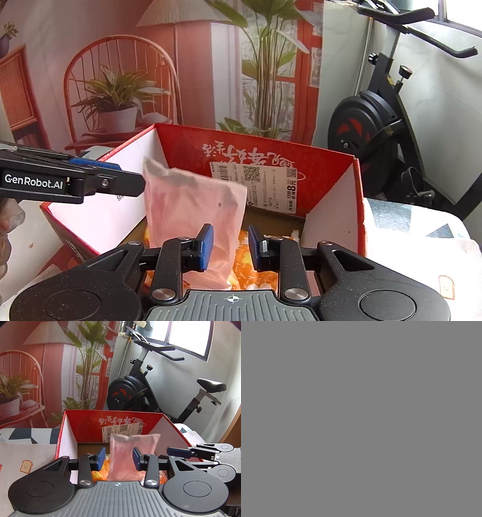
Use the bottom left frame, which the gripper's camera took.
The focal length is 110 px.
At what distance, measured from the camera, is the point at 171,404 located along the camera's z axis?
107.5 cm

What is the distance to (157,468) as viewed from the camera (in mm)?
77

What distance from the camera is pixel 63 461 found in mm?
85

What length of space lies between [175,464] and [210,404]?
3.631 ft

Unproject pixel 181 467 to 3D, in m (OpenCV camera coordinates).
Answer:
(0.053, 0.038, 0.079)

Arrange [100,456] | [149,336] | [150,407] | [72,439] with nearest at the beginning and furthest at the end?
[100,456] → [72,439] → [150,407] → [149,336]

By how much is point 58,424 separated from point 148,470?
2.440 ft

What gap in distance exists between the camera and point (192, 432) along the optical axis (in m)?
0.547

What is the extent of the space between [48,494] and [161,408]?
1249 millimetres

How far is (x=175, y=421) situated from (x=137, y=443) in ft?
2.571

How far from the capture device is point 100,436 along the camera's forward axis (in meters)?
0.337

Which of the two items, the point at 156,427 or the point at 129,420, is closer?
the point at 129,420

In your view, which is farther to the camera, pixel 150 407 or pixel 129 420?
pixel 150 407

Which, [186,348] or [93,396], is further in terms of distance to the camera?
[186,348]

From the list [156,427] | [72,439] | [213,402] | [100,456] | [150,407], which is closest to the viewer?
[100,456]

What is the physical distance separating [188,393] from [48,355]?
1141 millimetres

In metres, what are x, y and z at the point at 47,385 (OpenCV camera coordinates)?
(-0.387, -0.205, 0.499)

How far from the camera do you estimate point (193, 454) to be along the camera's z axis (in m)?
0.174

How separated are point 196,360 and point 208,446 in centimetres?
100.3

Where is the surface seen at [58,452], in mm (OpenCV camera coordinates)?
(-100, 50, 166)

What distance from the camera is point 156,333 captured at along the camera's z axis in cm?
100.7

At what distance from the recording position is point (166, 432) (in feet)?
1.078

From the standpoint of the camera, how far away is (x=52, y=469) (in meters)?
0.074
